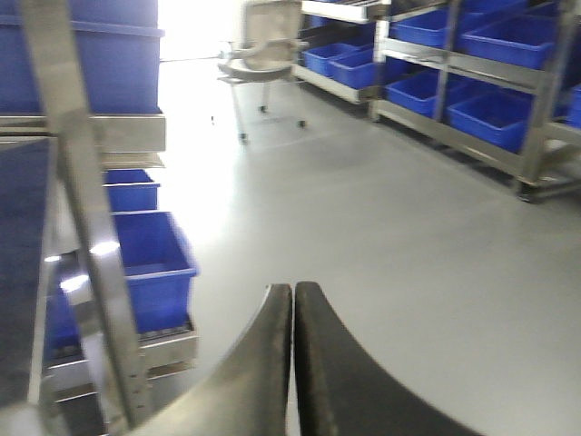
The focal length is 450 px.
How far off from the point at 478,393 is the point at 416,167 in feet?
4.91

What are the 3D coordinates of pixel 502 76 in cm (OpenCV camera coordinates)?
(101.8, -61.0, 217.6)

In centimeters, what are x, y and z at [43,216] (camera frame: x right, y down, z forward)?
(-26.8, 1.4, 49.6)

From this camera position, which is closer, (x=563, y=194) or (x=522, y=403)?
(x=522, y=403)

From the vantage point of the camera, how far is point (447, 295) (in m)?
1.56

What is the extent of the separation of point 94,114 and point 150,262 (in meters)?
0.73

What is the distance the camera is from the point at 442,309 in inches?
59.06

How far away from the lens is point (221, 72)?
9.894 ft

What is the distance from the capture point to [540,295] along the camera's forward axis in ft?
5.12

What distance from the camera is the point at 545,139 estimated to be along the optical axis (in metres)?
2.02

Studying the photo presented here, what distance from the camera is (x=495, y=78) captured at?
2222mm

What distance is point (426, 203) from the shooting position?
7.049 feet

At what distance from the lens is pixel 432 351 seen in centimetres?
133.9

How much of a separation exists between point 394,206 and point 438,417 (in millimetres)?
2120

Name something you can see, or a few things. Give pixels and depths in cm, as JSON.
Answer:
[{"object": "wheeled stand", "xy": [264, 54], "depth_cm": 287.1}]

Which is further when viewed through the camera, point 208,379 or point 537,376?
point 537,376

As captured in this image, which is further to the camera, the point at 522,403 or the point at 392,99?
the point at 392,99

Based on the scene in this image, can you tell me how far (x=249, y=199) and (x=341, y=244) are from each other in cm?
58.6
